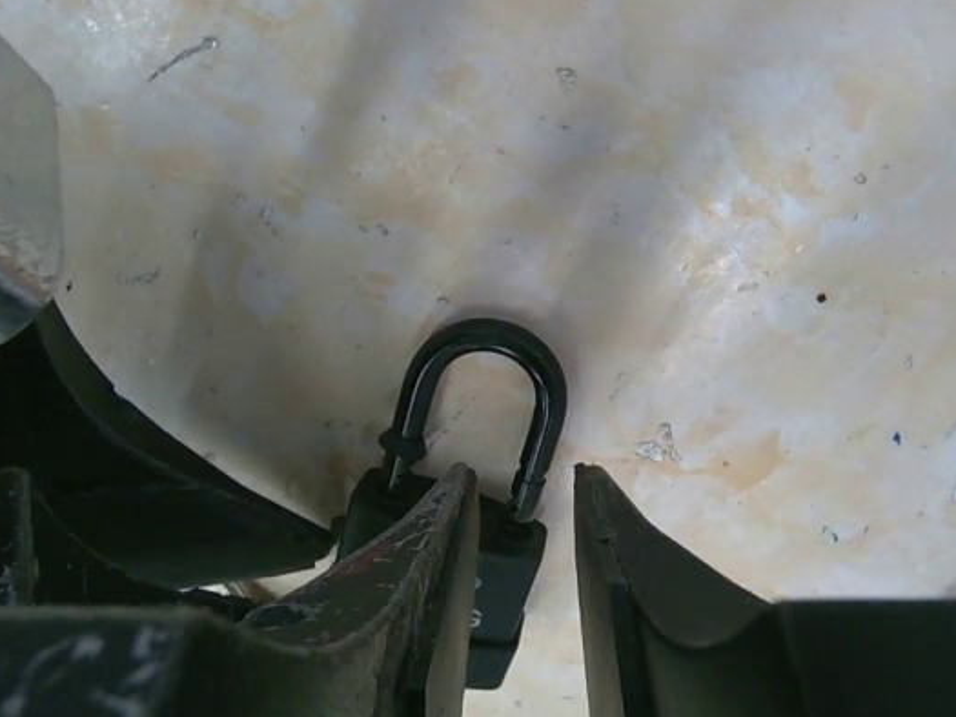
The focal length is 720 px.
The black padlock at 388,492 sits 0.056 meters from the gripper's fingertips.
